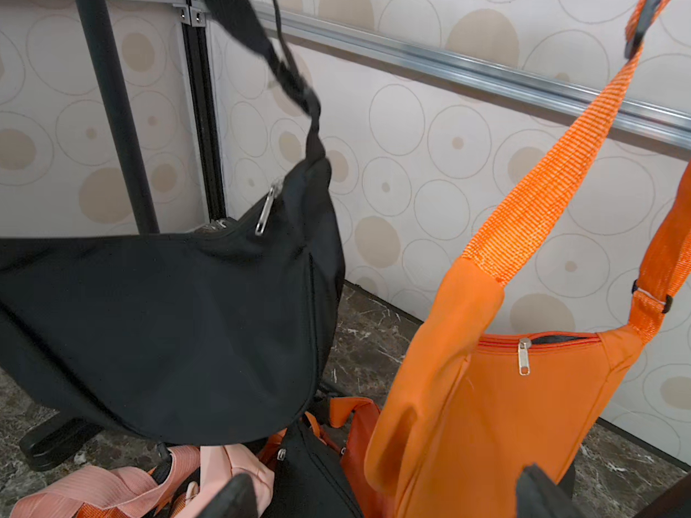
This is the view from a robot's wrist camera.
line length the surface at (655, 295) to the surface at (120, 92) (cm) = 50.1
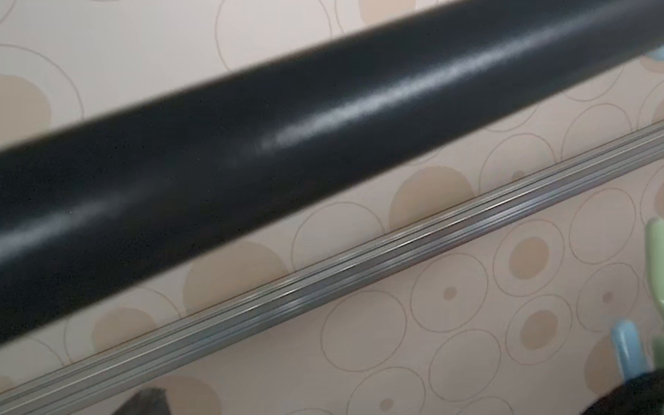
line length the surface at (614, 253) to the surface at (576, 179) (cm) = 15.6
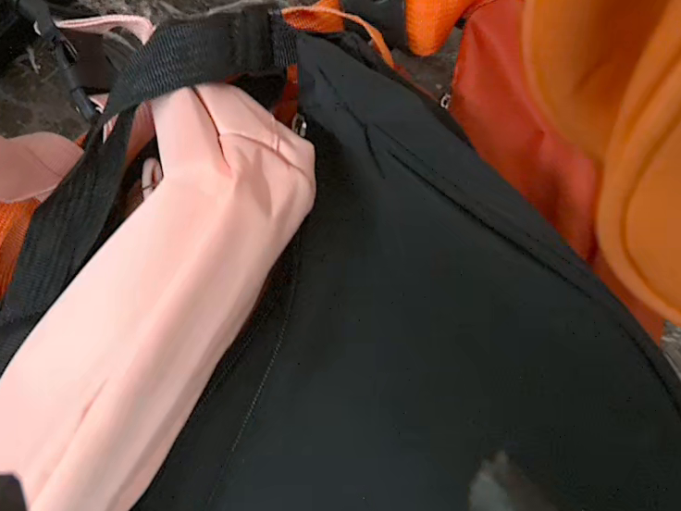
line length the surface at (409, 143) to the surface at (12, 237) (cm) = 22.7
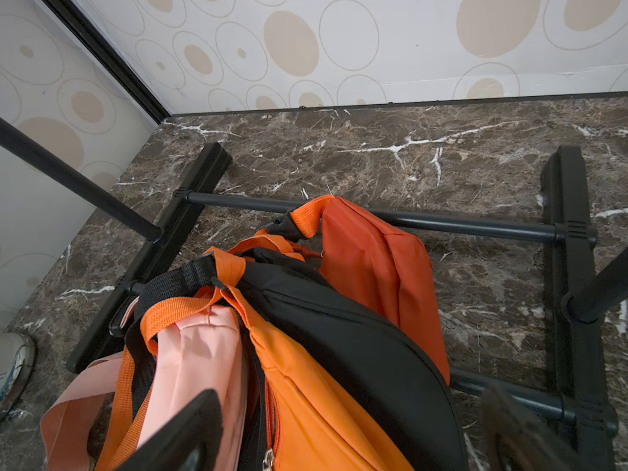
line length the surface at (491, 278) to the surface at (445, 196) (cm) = 12.3
